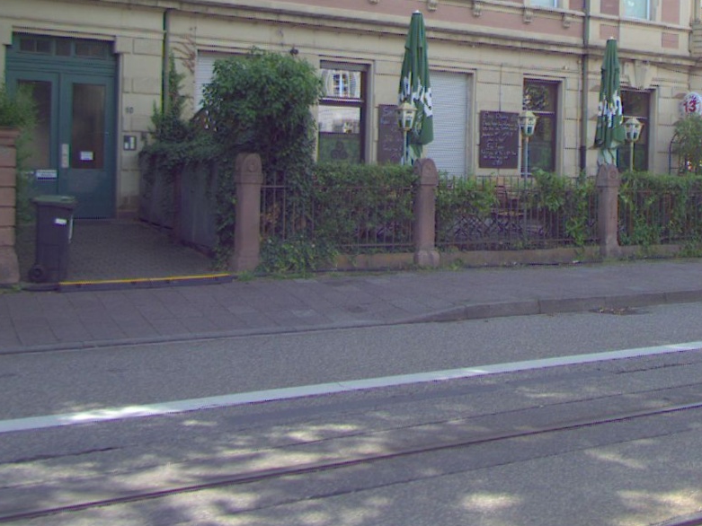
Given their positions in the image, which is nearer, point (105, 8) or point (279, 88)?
point (279, 88)

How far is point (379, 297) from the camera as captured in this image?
10036 millimetres

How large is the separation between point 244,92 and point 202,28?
6.63 metres

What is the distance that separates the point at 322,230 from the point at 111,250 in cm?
305

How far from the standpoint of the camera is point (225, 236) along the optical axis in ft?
38.8

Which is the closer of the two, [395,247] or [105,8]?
[395,247]

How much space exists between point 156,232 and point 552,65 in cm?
1078

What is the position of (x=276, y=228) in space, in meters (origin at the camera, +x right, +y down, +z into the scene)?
(-0.97, -0.44, 11.73)

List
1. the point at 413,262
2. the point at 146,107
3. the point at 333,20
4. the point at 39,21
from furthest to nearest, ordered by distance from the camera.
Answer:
the point at 333,20, the point at 146,107, the point at 39,21, the point at 413,262

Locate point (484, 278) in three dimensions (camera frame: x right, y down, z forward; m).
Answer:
(1.71, 0.18, 11.19)

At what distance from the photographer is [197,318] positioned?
898 cm

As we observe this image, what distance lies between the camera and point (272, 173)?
1172 centimetres

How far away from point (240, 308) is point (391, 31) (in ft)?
35.2

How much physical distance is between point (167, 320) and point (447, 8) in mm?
12531

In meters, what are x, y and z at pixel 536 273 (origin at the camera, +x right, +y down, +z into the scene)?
(2.51, 0.13, 11.91)

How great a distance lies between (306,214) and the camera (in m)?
11.8

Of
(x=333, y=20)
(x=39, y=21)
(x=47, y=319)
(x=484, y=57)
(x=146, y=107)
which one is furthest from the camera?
(x=484, y=57)

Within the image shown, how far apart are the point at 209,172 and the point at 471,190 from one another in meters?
3.75

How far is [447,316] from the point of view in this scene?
9.41m

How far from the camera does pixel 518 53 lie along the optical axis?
20090mm

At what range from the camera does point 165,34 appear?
1649 centimetres

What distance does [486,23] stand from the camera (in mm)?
19633

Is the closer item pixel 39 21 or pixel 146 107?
pixel 39 21
